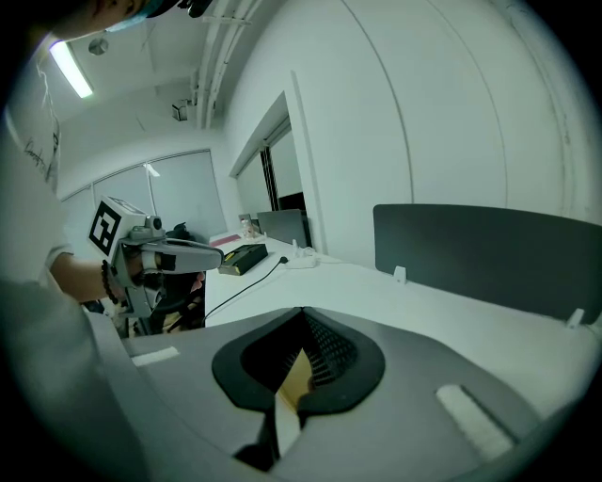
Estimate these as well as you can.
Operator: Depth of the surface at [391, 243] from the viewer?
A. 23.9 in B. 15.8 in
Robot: B
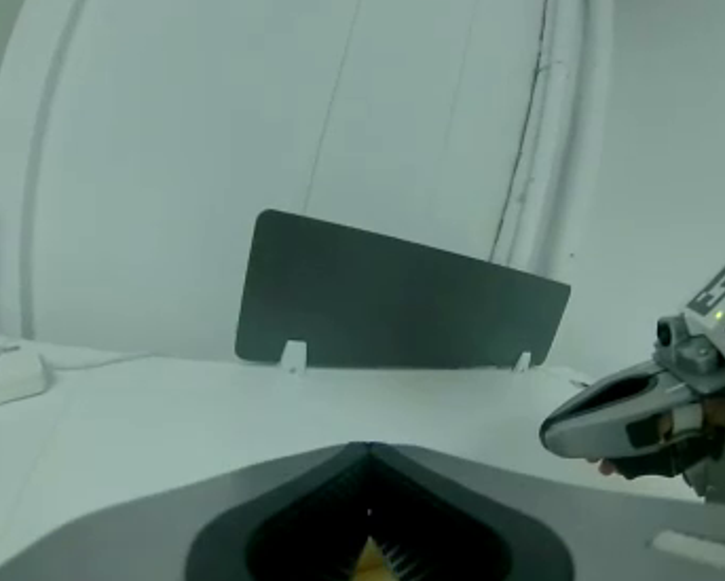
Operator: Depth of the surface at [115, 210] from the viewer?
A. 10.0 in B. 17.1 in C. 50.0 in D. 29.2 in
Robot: B
